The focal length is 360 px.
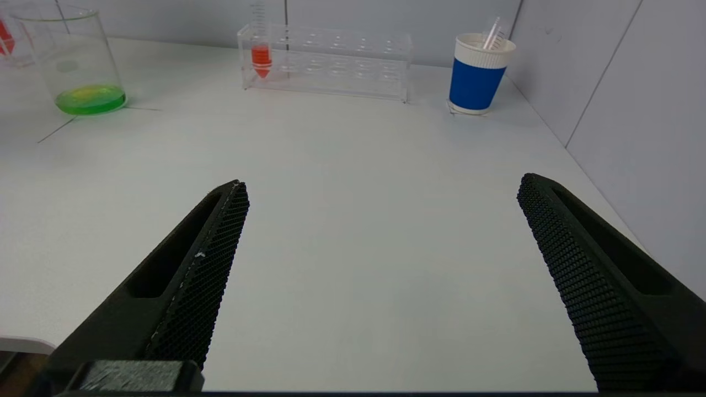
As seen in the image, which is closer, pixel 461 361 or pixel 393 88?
pixel 461 361

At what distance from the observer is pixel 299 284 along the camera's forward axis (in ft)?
0.844

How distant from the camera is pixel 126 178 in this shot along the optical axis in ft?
1.103

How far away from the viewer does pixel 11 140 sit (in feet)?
1.217

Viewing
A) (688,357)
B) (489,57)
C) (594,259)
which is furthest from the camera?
(489,57)

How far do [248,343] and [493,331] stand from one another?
159 millimetres

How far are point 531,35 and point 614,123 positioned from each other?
0.269 m

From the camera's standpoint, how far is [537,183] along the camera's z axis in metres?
0.114

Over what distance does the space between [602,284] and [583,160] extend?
1.309ft

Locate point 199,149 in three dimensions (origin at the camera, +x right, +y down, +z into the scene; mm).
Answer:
(-168, -57, 384)

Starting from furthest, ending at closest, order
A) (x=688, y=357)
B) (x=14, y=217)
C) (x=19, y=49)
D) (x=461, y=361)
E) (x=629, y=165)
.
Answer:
(x=19, y=49), (x=629, y=165), (x=14, y=217), (x=461, y=361), (x=688, y=357)

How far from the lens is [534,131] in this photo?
479 millimetres

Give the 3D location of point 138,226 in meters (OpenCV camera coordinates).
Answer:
(-0.176, 0.019, 0.289)

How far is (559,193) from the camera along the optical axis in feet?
0.352

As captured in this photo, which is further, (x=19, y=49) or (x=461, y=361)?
(x=19, y=49)

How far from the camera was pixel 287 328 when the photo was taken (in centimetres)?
22.9

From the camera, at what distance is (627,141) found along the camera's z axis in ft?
1.135

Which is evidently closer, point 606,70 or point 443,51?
point 606,70

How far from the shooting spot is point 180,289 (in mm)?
81

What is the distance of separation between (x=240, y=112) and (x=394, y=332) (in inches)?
13.49

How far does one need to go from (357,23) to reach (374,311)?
549 mm

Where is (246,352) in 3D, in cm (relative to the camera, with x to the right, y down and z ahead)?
(-6.6, 9.0, 21.5)

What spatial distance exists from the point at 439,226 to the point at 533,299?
93 mm
